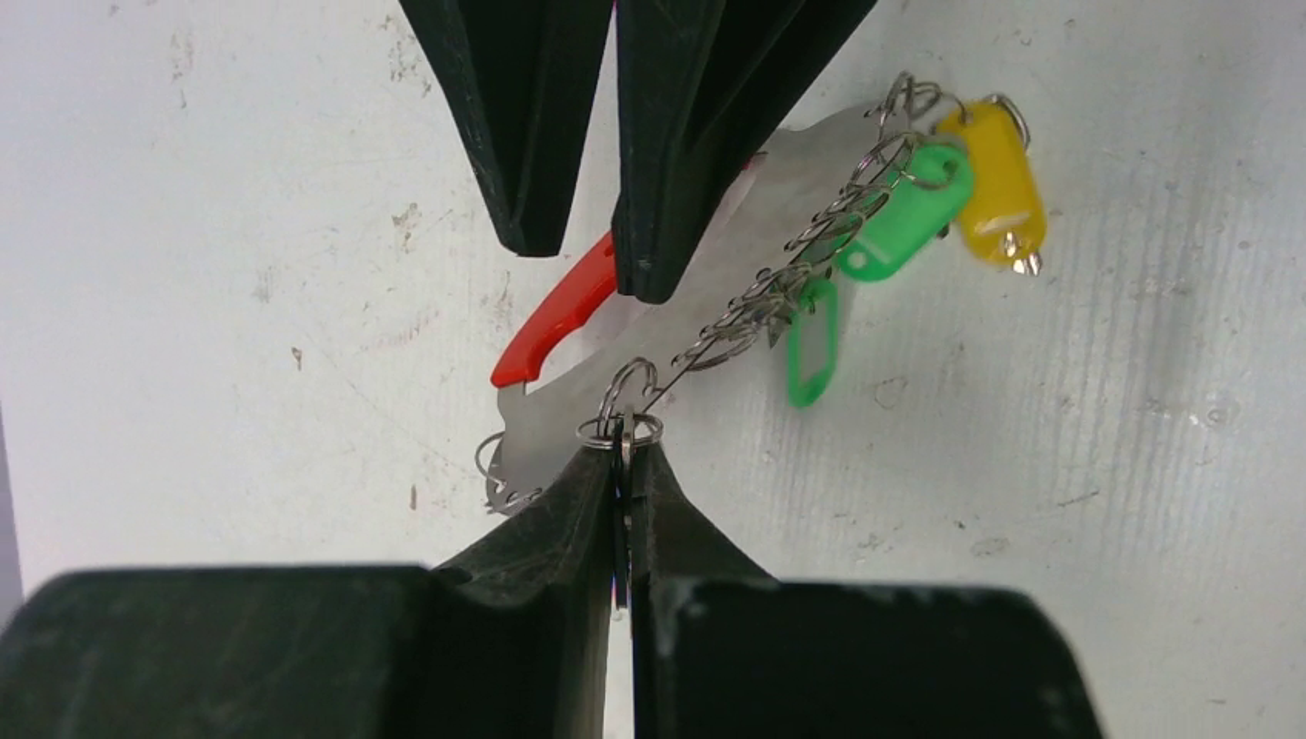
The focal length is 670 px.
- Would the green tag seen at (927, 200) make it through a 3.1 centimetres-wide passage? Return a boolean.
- True
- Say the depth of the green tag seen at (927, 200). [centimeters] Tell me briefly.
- Somewhere near 19.4 centimetres.
